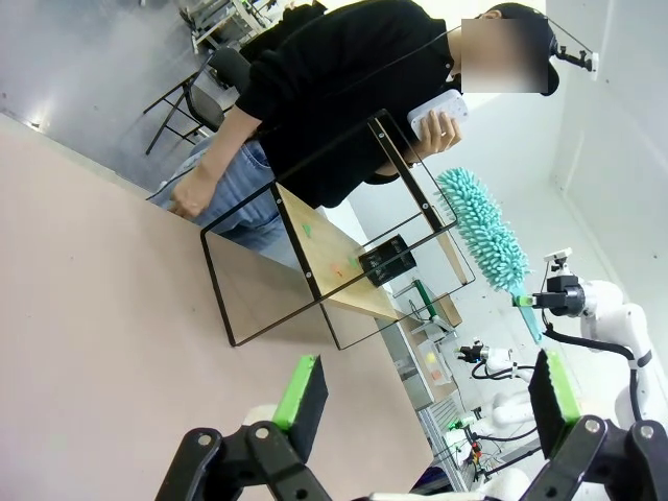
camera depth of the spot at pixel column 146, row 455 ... 35 cm
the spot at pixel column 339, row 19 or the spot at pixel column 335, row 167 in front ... the spot at pixel column 339, row 19
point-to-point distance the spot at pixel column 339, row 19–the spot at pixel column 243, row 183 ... 41 cm
